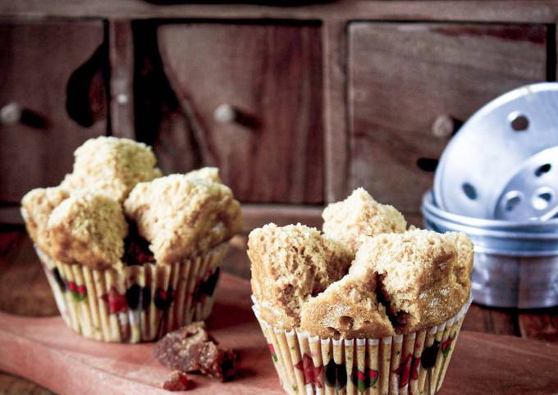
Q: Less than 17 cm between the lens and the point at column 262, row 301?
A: no
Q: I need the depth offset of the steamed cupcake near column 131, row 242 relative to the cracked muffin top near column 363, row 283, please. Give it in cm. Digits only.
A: 6.4
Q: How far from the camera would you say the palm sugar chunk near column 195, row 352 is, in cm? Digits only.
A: 36.7
